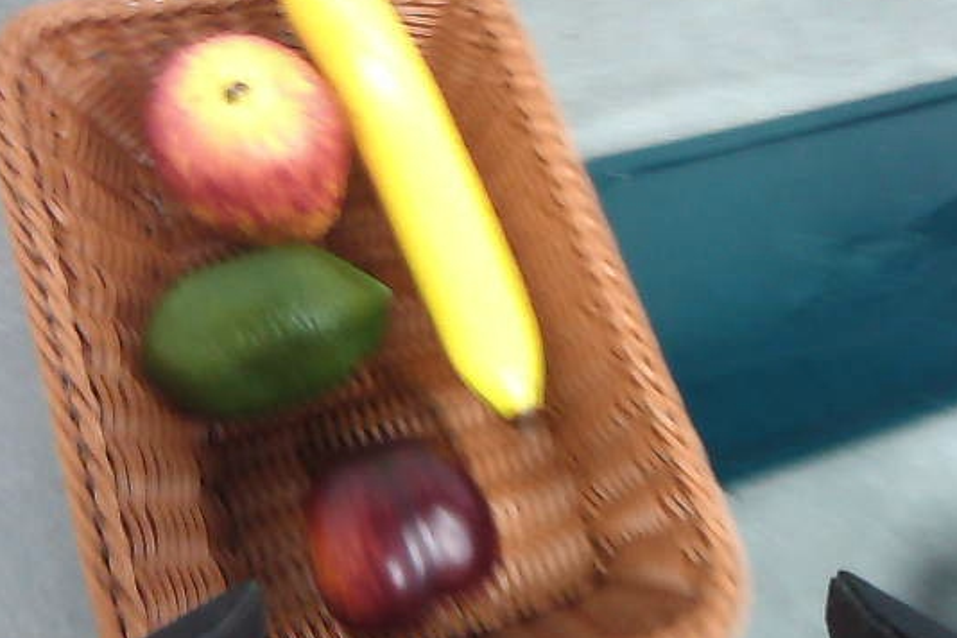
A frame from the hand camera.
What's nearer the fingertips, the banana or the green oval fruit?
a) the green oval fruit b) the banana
a) the green oval fruit
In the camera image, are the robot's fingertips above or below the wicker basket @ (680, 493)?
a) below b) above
a) below
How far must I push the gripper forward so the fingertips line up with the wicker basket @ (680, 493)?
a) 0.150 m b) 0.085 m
a) 0.150 m
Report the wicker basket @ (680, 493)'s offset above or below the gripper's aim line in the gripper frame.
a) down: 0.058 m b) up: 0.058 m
a) down: 0.058 m
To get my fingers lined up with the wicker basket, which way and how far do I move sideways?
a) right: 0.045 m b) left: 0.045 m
a) right: 0.045 m
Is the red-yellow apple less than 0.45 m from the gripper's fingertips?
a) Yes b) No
a) Yes
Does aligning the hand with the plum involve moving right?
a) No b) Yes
a) No
